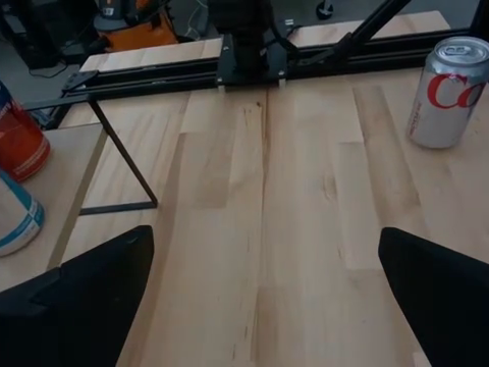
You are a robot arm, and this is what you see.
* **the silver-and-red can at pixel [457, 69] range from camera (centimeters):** 34
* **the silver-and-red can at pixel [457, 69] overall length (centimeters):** 13
